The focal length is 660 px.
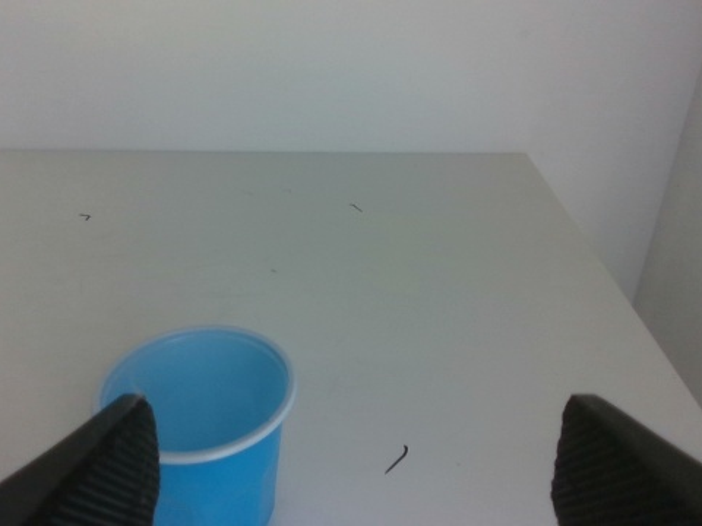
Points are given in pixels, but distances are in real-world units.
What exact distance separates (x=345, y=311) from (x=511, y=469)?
0.472 ft

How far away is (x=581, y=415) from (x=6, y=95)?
0.61 metres

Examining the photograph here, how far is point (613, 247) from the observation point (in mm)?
706

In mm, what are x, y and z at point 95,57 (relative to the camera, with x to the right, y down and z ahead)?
(-223, -180, 571)

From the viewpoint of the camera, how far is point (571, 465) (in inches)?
4.50

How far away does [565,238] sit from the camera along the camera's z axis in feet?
1.64

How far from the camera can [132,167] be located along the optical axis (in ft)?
1.94

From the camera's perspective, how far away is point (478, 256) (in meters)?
0.47

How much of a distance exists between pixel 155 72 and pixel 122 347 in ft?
1.00

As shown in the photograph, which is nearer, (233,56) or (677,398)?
(677,398)

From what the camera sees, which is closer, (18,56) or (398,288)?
(398,288)

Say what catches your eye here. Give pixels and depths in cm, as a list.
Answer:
- cup (206, 402): 27.7 cm

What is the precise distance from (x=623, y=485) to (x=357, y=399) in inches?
9.87

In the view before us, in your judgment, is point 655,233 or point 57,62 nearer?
point 57,62

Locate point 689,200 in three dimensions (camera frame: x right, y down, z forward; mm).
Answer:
(312, -57, 630)

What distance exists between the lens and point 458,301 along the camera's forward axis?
0.42m

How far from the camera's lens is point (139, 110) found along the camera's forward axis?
23.52 inches

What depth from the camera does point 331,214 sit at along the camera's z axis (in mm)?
521
